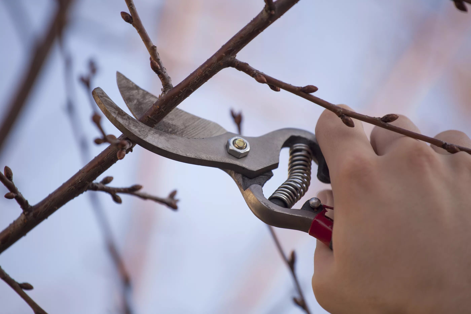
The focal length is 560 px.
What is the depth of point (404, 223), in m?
0.232
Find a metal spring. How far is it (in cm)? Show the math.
Position in the image: (295, 175)
Opposite edges: (288, 207), (305, 144)
Span in the image = √((305 - 288)² + (207 - 144)²) = 65 px
True span ≈ 3.3 cm
Depth = focal length × true span / span in the image = 560 × 3.3 / 65 = 28.4 cm
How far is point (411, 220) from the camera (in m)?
0.232
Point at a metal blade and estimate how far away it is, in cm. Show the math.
Position in the image: (172, 119)
Opposite edges: (118, 87), (219, 134)
Span in the image = √((219 - 118)² + (134 - 87)²) = 111 px
True span ≈ 5.9 cm
Depth = focal length × true span / span in the image = 560 × 5.9 / 111 = 29.8 cm
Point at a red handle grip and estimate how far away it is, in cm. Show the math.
Position in the image: (322, 228)
Opposite edges: (320, 212), (326, 244)
Span in the image = √((326 - 320)² + (244 - 212)²) = 33 px
True span ≈ 1.5 cm
Depth = focal length × true span / span in the image = 560 × 1.5 / 33 = 25.5 cm
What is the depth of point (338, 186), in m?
0.243
